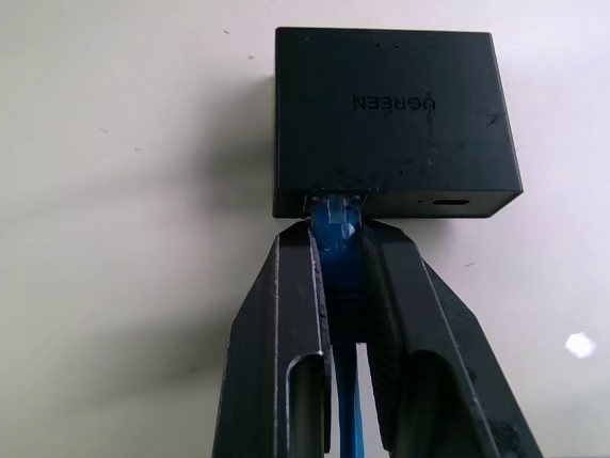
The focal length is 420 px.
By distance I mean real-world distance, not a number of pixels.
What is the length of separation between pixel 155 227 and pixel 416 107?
7.0cm

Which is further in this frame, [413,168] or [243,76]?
[243,76]

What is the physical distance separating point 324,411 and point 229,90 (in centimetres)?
9.1

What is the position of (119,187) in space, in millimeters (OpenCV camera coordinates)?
(-49, -11, 109)

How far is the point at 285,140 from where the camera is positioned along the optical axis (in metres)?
0.090

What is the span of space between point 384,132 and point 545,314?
0.063 m

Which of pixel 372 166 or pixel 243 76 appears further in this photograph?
pixel 243 76

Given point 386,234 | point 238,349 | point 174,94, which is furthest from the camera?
point 174,94

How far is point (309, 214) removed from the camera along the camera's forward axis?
9.8 cm

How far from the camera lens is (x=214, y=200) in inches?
4.32

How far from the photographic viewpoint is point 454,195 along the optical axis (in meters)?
0.091

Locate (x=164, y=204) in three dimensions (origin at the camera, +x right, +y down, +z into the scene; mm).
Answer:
(-37, -6, 109)

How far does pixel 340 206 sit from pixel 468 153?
30 millimetres

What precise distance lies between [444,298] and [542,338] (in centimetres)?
5.4

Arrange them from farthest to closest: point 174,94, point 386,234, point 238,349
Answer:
point 174,94
point 386,234
point 238,349

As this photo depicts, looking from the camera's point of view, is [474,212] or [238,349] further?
[474,212]

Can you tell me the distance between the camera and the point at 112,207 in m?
0.107

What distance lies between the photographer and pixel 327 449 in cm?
7.0

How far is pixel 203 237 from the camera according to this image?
0.107 m

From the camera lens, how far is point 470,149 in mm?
92

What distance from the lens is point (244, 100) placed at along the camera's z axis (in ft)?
0.392

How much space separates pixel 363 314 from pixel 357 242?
0.047 ft

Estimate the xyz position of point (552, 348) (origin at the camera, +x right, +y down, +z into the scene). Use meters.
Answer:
(0.061, 0.030, 0.105)
